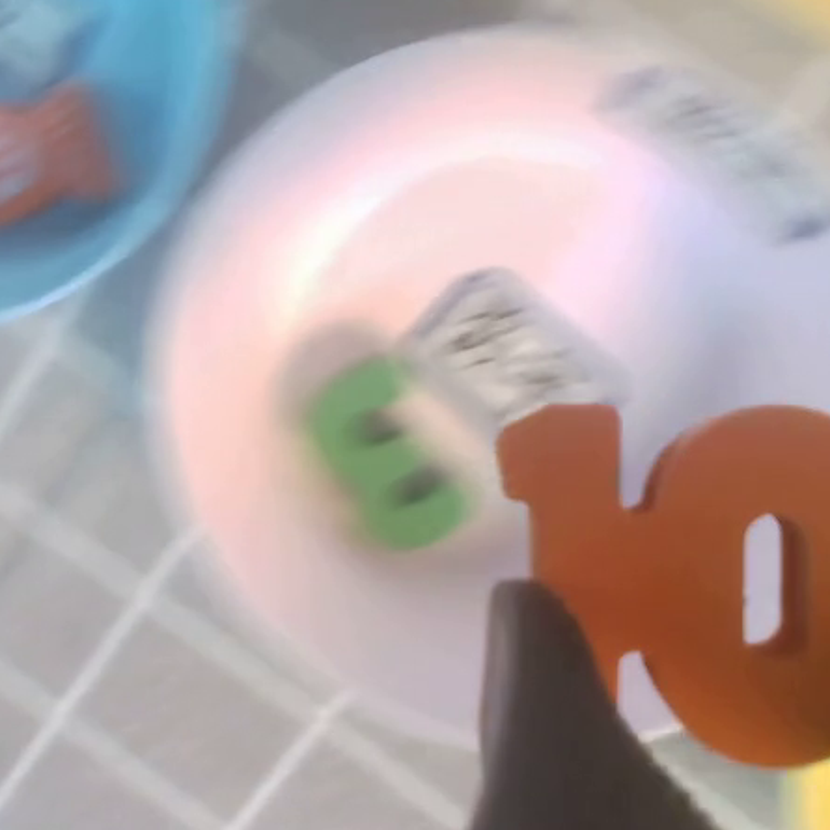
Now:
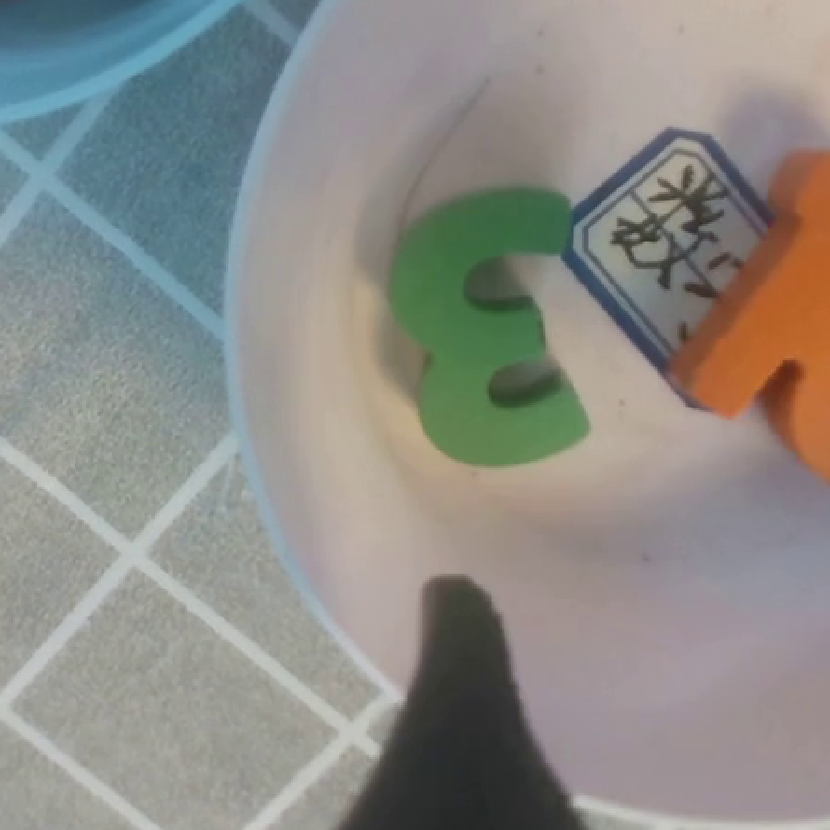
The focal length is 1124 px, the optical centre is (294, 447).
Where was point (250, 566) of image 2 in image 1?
[232, 597]
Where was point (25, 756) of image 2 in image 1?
[82, 755]
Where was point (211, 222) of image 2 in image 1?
hidden
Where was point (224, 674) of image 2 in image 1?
[222, 681]
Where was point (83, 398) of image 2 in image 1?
[98, 482]
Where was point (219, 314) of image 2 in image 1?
hidden
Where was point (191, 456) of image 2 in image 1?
[179, 518]
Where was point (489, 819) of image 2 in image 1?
on the gripper
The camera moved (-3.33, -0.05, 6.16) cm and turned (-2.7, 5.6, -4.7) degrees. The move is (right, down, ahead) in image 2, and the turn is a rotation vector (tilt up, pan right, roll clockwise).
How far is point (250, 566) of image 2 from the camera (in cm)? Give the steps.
In image 1: (232, 597)
Lens distortion: small
With the camera's turn undone = (232, 597) rotated by (2.7, -5.6, 4.7) degrees = (112, 535)
Shift in x = 112 − 250 = -138 px
Pixels from centre = 112 − 294 = -182 px
Depth = (focal length × move right − pixels from centre × move ahead) ÷ shift = (1124 × (-3.33) − (-182) × 6.16) ÷ (-138) = (-3742.92 − (-1121.12)) ÷ (-138) = -2621.8 ÷ (-138) = 19.0 cm
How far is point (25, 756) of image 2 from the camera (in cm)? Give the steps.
In image 1: (82, 755)
Lens distortion: small
With the camera's turn undone = (82, 755) rotated by (2.7, -5.6, 4.7) degrees = (-54, 682)
Shift in x = -54 − 25 = -79 px
Pixels from centre = -54 − 294 = -348 px
Depth = (focal length × move right − pixels from centre × move ahead) ÷ shift = (1124 × (-3.33) − (-348) × 6.16) ÷ (-79) = (-3742.92 − (-2143.68)) ÷ (-79) = -1599.24 ÷ (-79) = 20.2 cm
